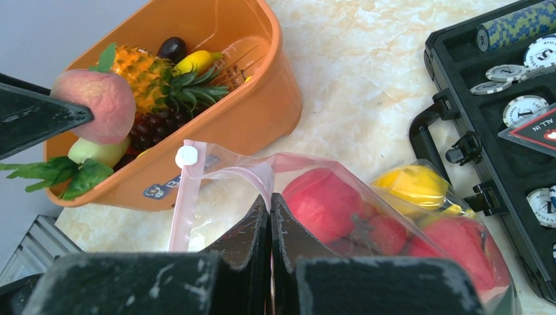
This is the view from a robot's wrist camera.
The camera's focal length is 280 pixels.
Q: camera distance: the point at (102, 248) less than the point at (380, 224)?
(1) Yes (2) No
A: 2
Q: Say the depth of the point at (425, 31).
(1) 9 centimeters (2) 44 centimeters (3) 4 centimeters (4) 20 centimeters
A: 2
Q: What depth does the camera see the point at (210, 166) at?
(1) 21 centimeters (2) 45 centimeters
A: 1
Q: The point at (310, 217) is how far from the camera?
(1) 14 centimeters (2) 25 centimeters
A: 2
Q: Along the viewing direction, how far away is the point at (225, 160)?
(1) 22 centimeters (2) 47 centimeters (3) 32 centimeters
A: 1
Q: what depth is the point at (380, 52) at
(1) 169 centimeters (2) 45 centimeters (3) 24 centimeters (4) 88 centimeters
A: 2
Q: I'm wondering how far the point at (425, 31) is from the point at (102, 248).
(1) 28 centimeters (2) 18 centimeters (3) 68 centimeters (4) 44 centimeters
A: 3
